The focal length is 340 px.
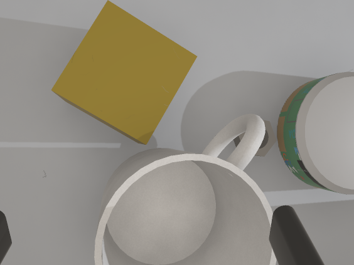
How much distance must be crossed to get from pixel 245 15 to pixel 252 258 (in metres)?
0.173

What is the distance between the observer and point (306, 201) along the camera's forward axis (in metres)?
0.262

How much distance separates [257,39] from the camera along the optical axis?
0.257 meters

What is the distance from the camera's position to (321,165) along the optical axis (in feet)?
0.743

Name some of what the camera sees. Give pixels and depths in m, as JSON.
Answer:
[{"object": "cube", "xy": [124, 74], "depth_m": 0.181}, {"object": "mug", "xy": [188, 211], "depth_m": 0.240}, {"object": "can", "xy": [330, 133], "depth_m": 0.228}]

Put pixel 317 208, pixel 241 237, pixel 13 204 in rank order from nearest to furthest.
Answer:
pixel 241 237, pixel 13 204, pixel 317 208

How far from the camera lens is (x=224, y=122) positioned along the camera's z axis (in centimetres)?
25.1

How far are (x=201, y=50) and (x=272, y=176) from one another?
0.109 metres

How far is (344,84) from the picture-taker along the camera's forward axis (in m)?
0.231

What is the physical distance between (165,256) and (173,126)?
0.299 ft

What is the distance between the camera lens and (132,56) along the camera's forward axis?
182 millimetres

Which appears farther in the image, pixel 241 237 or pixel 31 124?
pixel 31 124

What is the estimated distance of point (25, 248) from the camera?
223mm

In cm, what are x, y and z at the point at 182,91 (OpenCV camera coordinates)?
(0.4, -3.0, 24.5)

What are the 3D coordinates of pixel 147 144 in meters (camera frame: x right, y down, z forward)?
(-0.021, 0.008, 0.240)

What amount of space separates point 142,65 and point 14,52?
0.329ft

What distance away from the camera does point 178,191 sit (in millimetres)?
239

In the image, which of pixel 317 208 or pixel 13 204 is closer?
pixel 13 204
